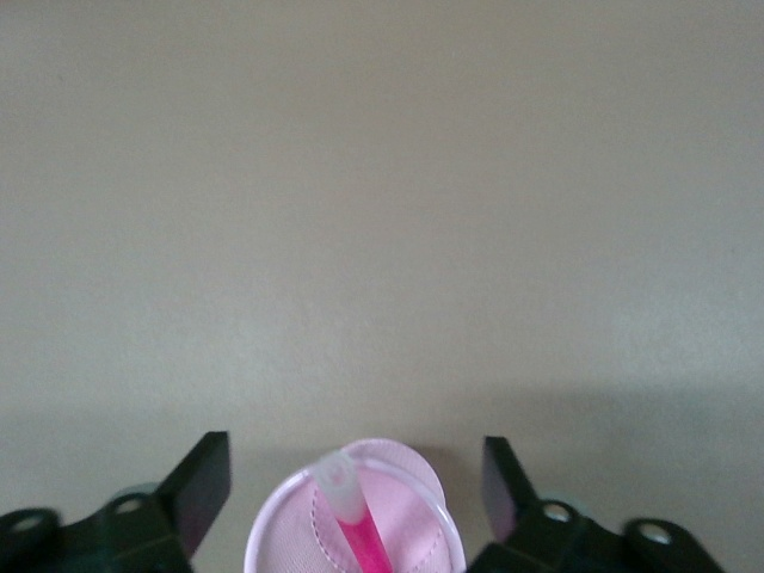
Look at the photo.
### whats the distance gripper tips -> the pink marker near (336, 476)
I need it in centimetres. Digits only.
2.4

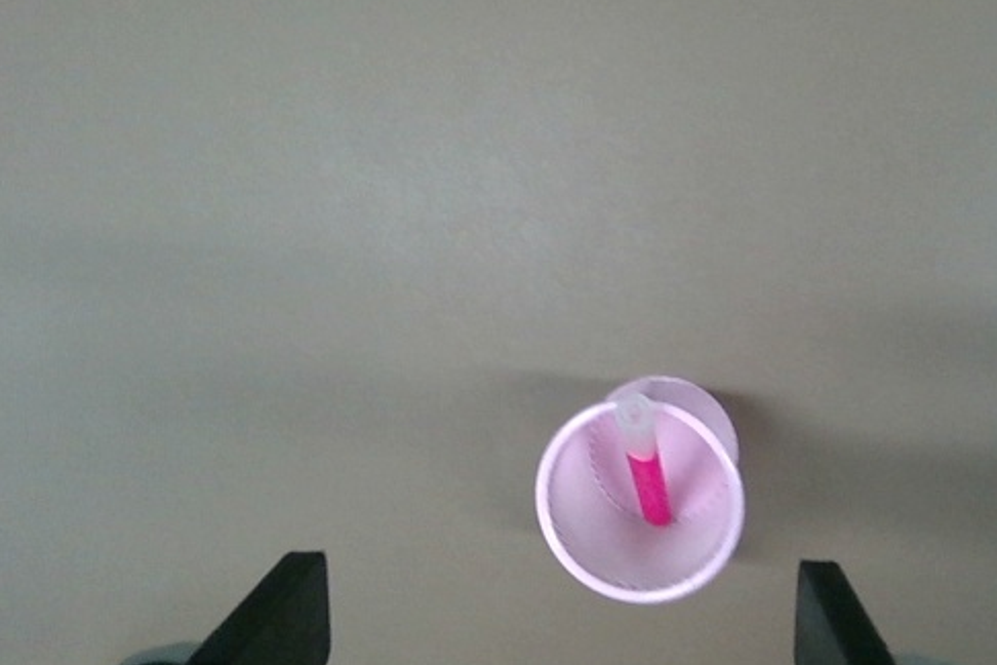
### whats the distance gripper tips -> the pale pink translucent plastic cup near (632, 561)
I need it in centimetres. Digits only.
22.4

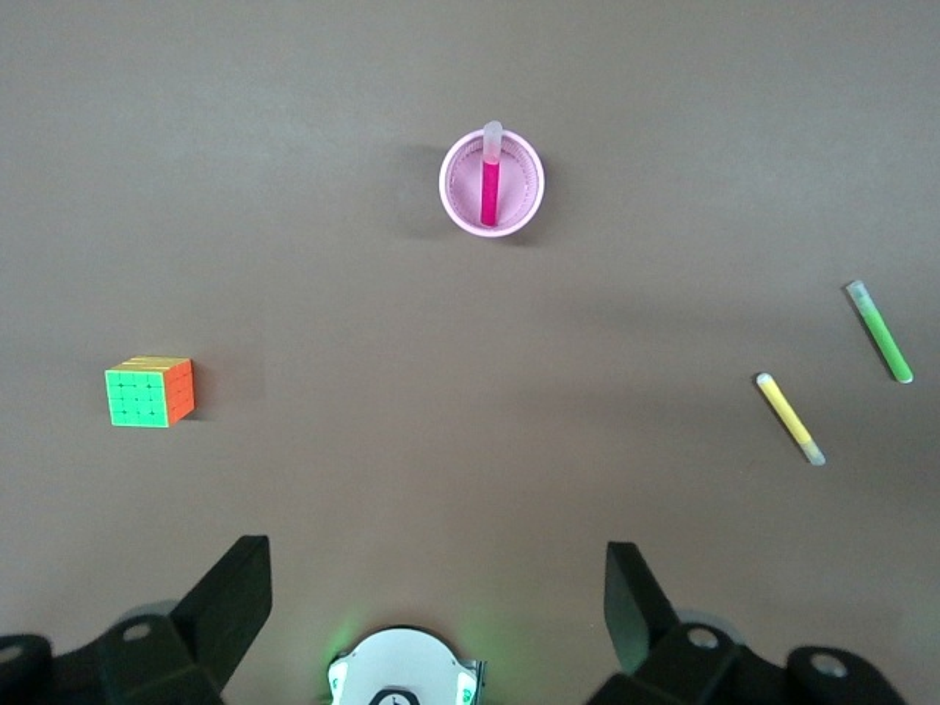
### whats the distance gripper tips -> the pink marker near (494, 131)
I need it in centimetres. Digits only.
39.1

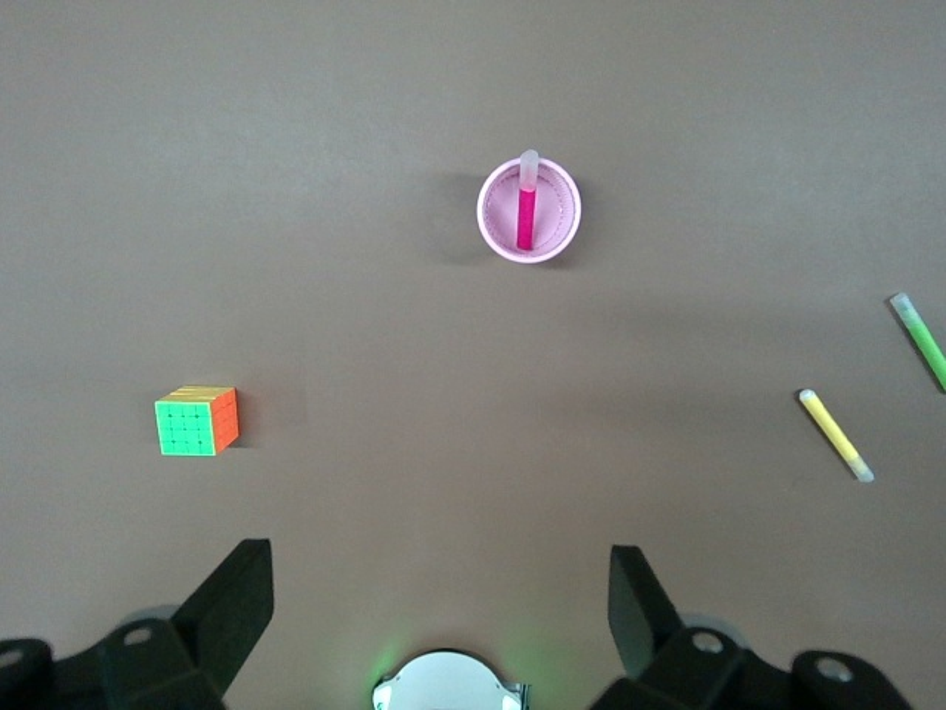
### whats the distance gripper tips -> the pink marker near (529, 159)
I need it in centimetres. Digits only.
39.0

